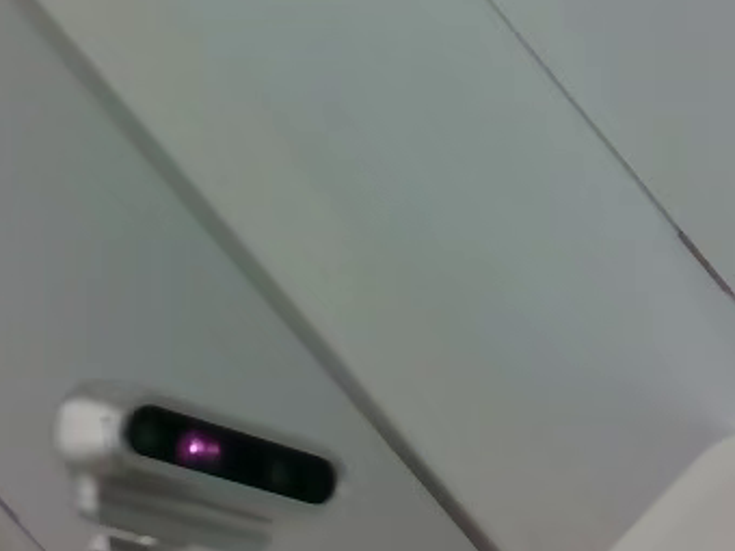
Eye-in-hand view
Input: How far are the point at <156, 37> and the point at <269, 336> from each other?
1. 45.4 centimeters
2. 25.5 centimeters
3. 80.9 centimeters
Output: 1
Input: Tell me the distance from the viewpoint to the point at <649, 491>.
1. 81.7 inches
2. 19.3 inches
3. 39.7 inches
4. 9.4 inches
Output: 3
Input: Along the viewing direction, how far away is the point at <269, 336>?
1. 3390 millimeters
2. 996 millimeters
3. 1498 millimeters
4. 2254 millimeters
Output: 3
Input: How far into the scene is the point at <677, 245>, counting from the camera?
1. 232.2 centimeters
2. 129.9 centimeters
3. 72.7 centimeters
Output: 3
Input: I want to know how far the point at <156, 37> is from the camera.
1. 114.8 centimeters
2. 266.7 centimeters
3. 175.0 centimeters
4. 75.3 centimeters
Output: 1
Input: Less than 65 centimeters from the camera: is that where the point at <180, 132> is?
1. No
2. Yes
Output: 1
